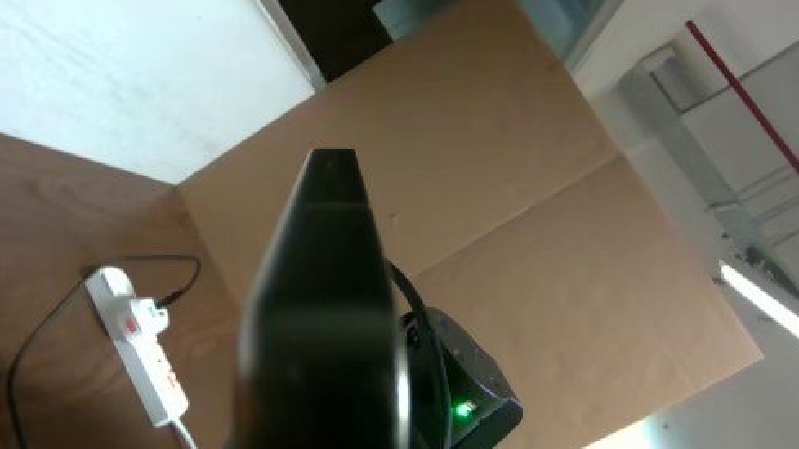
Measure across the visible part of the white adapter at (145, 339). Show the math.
True size ≈ 20.5 cm
Edges: (110, 267), (182, 413)
Size in the image = √((182 − 110)² + (413 − 267)²) = 163 px
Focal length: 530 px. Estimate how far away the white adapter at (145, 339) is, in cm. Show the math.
Depth = focal length × true size ÷ size in the image = 530 × 20.5 ÷ 163 = 66.7 cm
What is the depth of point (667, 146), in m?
3.483
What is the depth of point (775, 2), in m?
2.368
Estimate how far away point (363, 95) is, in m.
1.063
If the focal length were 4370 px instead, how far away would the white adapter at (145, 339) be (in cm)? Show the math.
Depth = focal length × true size ÷ size in the image = 4370 × 20.5 ÷ 163 = 549.6 cm
